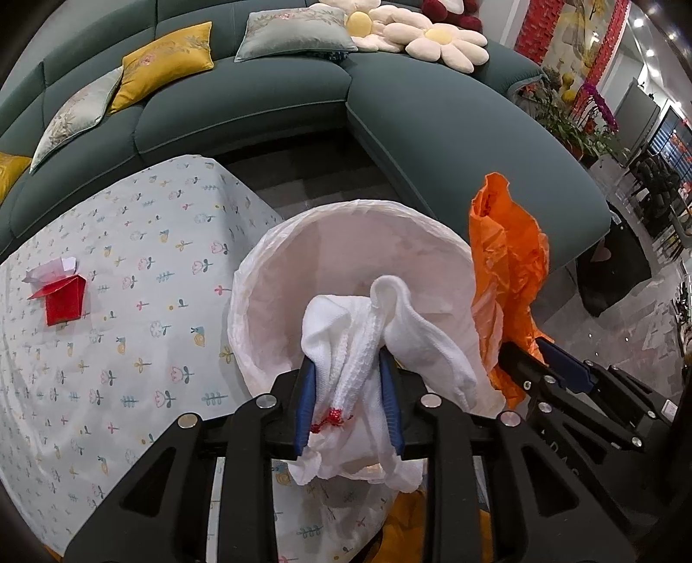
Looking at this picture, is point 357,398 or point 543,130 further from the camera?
point 543,130

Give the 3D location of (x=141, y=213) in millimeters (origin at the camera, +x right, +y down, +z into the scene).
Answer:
(-276, -91, 272)

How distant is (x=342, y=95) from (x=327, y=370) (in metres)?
0.864

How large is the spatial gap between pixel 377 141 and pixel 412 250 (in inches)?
17.71

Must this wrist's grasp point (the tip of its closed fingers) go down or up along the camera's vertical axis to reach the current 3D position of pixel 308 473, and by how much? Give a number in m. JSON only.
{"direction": "down", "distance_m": 0.057}

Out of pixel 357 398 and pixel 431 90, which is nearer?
pixel 357 398

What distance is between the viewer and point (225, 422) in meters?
0.070

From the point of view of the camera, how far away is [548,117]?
1.006m

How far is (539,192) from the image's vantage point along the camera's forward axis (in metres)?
0.461

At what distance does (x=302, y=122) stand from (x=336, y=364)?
33.65 inches

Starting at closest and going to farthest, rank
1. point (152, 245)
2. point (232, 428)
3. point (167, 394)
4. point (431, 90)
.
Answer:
point (232, 428) → point (167, 394) → point (152, 245) → point (431, 90)

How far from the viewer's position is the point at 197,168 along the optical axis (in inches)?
12.50

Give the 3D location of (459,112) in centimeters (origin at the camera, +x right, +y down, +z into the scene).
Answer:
(30.1, -45.2, 56.4)

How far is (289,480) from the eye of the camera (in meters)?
0.162

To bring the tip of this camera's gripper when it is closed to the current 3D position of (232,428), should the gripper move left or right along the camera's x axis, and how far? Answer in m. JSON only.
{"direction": "left", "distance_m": 0.032}

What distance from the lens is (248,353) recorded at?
0.574ft

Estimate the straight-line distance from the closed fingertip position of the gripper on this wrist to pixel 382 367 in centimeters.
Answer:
3.0

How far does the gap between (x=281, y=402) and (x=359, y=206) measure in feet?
0.731

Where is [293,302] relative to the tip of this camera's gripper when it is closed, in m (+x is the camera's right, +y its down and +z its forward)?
(-0.062, -0.010, 0.173)

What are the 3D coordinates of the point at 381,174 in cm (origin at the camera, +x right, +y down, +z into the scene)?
(14.0, -42.7, 100.4)

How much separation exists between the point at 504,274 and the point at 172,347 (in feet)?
0.844

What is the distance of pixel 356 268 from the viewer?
13.66 inches

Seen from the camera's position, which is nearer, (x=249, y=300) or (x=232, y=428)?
(x=232, y=428)

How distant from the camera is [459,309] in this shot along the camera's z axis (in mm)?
292

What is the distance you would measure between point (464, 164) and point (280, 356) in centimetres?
48.5

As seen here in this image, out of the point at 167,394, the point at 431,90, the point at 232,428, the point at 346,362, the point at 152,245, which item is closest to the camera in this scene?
the point at 232,428

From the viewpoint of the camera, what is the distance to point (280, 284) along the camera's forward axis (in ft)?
0.853
